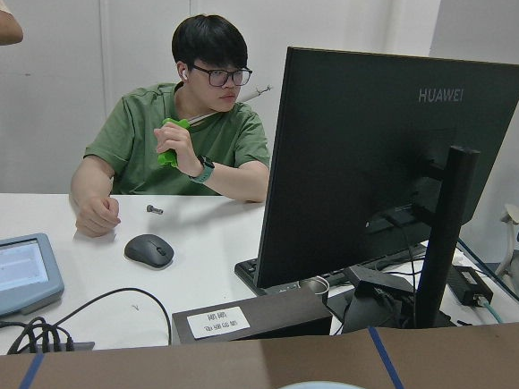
### Suppose someone exchanges the positions of the small white label at x=224, y=321 and the cup at x=319, y=285; where would the cup at x=319, y=285 sit relative to the small white label at x=224, y=321 in the photo, right or left?
left

### Looking from the camera, on which side of the cup at x=319, y=285 would you find the small white label at x=224, y=321, right or left?
left

### Scanning the photo bottom row first and moving up, which gets encountered later, the mouse at x=148, y=249 or the small white label at x=224, y=321?
the mouse

